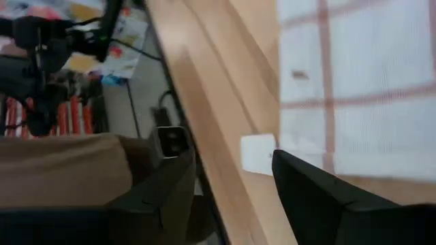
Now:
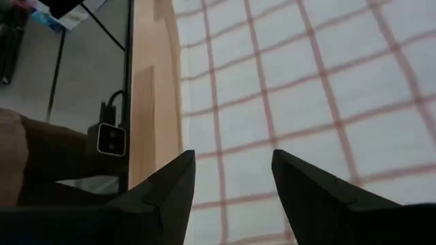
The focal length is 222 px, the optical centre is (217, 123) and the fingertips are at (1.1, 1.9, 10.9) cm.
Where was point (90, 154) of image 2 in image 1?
[156, 162]
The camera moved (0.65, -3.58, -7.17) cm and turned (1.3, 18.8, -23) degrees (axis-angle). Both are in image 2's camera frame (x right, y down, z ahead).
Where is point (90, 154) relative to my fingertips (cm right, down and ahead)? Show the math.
Match in image 1: (156, 162)
Lens distortion: small
With the camera's turn undone = (156, 162) rotated by (-1.3, -18.8, 23) degrees = (54, 126)
Parallax in x = 54 - 90 = -36 px
Pixels from centre = 54 - 217 = -163 px
Depth = (focal length * move right - pixels from centre * move ahead) / parallax = (222 * 0.65 - (-163) * (-7.17)) / (-36) = (144.3 - 1168.71) / (-36) = -1024.41 / (-36) = 28.5 cm
Right of the camera = (x - centre x) * depth / focal length = (90 - 217) * 28.5 / 222 = -16.3 cm
Down from the camera = (y - centre y) * depth / focal length = (154 - 123) * 28.5 / 222 = 4.0 cm
Offset = (right, down, depth) - fingertips = (-16.3, 4.0, 28.5) - (1.1, 1.9, 10.9) = (-17.4, 2.1, 17.6) cm
Would the fingertips close on that exact spot? no
